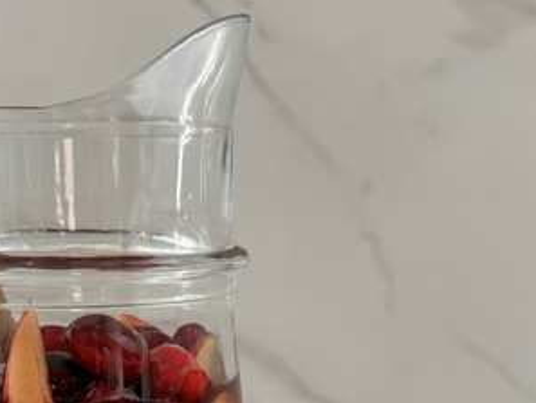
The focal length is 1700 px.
the camera and the spot at pixel (471, 190) less than 1000 mm apart?
yes

What's the depth of the pitcher spout in this frame?
462 mm

Say the depth of the spot at pixel (138, 376).
453 mm

Depth check: which is nearer the camera, the pitcher rim or the spot at pixel (434, 134)?
the pitcher rim

What's the depth of the spot at pixel (515, 56) in this frame?
554 mm

Find the distance between the pitcher spout @ (177, 82) and the pitcher rim @ (42, 123).
39 mm

